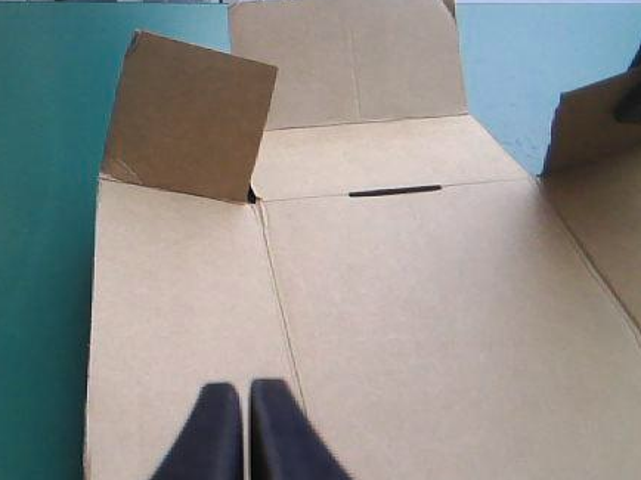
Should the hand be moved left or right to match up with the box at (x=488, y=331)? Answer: right
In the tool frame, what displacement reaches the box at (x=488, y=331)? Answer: right by 12.1 cm, down by 9.3 cm and forward by 21.4 cm
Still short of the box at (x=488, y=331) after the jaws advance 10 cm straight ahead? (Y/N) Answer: Y
